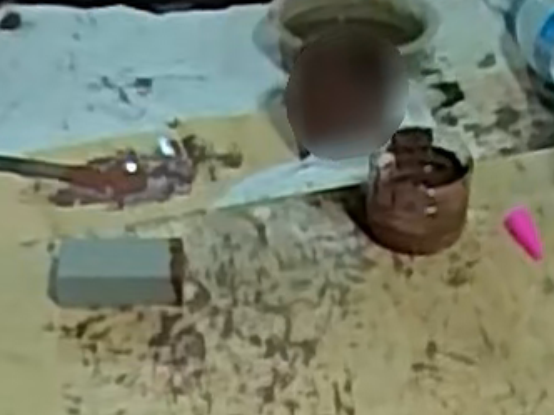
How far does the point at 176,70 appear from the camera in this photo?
2.939ft

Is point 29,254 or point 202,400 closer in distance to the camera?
point 202,400

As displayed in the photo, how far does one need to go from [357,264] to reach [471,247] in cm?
7.3

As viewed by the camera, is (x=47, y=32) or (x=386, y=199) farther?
(x=47, y=32)

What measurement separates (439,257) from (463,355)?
0.078 meters

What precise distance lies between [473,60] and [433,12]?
4.9cm

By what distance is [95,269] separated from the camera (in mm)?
682

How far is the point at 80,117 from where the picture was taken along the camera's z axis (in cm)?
86.5

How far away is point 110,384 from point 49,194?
0.190 meters

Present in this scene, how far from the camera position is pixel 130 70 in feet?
2.939

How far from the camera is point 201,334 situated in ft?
2.174

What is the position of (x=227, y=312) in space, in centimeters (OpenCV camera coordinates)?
(-2.8, 6.0, 67.8)

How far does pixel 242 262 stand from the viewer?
712 mm

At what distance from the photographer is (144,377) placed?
0.640 meters

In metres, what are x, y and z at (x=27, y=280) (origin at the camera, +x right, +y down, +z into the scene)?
(-0.145, 0.043, 0.698)

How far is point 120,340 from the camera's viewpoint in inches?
25.87

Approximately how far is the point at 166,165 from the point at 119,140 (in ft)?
0.145

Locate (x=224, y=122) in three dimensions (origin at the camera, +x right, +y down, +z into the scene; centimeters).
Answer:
(-3.6, -5.9, 82.8)

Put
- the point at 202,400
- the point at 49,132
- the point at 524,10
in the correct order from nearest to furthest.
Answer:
the point at 202,400, the point at 49,132, the point at 524,10

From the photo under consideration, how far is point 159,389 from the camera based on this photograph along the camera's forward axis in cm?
63.3

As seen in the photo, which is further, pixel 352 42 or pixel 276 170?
pixel 352 42

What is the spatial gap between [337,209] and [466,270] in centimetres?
9.4

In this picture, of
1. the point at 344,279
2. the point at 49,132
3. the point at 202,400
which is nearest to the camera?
the point at 202,400
